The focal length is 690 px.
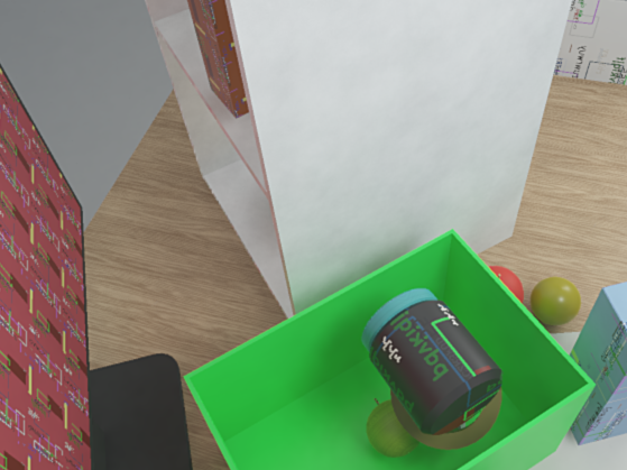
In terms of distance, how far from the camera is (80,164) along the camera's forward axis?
1.878 meters

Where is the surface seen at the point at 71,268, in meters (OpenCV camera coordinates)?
(-0.267, 0.037, 0.758)

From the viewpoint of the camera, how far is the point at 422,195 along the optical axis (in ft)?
2.340

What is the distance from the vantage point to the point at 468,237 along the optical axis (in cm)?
83.1

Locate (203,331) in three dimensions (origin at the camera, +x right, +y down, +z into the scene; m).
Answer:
(-0.135, 0.118, 0.844)

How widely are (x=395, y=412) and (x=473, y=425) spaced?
0.248 feet

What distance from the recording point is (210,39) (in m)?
0.609

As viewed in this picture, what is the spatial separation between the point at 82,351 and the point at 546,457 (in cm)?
50.0

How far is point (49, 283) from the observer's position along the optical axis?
2.212 feet

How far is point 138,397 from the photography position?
0.788 metres

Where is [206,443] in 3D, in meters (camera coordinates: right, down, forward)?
(-0.118, 0.231, 0.760)

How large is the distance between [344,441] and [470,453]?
0.438 ft

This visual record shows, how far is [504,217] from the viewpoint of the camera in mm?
839

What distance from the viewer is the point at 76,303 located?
0.747 m

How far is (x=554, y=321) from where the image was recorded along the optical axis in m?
0.778
